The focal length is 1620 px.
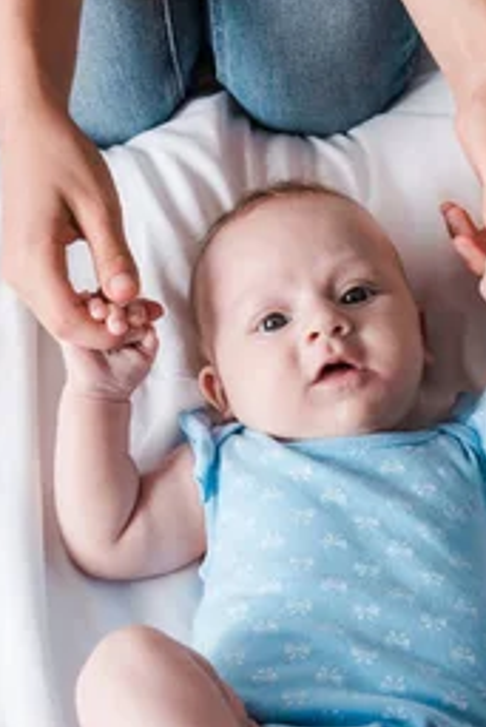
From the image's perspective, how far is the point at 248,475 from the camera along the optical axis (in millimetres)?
1140

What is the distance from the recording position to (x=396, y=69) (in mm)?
1429

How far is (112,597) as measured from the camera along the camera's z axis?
3.76 feet

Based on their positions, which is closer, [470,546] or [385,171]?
[470,546]

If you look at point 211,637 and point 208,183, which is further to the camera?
point 208,183

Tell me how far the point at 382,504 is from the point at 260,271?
194 mm

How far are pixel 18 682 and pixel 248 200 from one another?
418mm

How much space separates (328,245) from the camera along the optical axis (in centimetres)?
119

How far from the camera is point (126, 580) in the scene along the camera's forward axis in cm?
116

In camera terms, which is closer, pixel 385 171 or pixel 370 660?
pixel 370 660

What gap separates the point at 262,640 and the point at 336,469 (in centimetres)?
15

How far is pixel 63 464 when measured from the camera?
3.72ft

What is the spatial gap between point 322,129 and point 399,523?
448mm

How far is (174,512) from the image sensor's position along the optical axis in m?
1.16

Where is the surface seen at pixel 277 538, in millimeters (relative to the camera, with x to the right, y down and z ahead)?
(23, 118, 1099)

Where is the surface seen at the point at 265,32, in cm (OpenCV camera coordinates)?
(2, -28, 139)

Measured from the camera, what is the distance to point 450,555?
1088 millimetres

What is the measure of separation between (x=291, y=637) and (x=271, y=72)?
551 mm

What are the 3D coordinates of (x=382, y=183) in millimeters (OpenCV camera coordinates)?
(116, -150, 1349)

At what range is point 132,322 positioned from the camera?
1.09 m

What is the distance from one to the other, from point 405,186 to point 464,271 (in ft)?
0.34
